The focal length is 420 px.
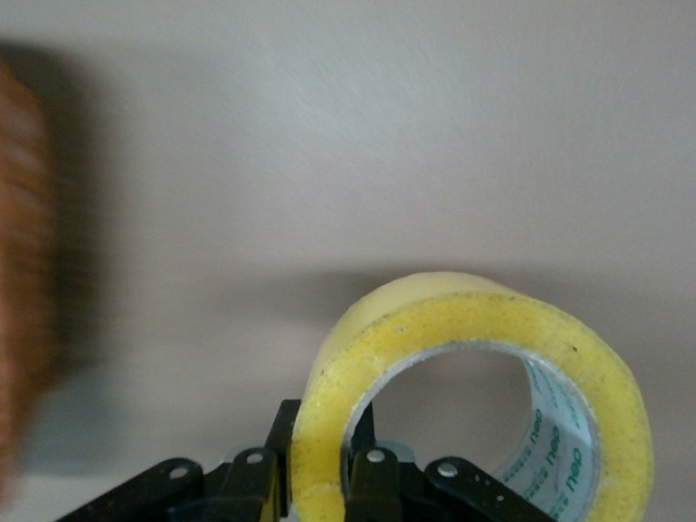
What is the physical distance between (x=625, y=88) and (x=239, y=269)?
0.683 ft

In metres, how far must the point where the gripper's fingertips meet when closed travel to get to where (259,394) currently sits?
0.08

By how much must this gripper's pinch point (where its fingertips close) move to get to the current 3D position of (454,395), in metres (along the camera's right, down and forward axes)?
(0.066, 0.008, 0.064)

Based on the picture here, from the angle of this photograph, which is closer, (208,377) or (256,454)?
(256,454)

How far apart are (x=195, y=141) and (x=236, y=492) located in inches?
6.78

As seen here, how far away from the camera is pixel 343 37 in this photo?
20.1 cm

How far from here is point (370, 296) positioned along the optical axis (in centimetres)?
17.8

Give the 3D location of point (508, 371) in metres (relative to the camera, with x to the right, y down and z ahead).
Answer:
(0.083, 0.056, 0.223)

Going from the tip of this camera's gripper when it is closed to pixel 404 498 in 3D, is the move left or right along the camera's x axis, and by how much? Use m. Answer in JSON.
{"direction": "right", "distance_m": 0.024}

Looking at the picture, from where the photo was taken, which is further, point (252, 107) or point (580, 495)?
point (252, 107)

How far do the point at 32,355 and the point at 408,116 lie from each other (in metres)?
0.21

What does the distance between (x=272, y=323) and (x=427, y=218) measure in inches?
3.93

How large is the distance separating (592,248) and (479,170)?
0.07 metres

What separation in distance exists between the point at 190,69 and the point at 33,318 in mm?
142

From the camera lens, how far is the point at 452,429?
9.12 inches

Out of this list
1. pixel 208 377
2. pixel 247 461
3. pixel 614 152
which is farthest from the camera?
pixel 208 377

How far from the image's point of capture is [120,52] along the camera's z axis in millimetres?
208

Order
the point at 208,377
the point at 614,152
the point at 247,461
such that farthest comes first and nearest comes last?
the point at 208,377 → the point at 614,152 → the point at 247,461

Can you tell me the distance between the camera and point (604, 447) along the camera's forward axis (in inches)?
4.74

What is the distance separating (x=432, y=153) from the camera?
0.681ft

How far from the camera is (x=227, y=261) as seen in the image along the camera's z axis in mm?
224

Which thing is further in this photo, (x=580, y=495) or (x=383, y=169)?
(x=383, y=169)

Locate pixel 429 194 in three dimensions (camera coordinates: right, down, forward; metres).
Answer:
(0.039, -0.036, 0.211)

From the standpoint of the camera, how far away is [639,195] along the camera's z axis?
0.666ft

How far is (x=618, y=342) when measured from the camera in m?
0.22

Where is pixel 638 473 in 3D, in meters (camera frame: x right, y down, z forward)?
(0.083, 0.060, 0.121)

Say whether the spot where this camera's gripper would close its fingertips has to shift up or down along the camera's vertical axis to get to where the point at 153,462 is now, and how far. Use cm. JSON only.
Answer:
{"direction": "down", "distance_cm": 5.4}
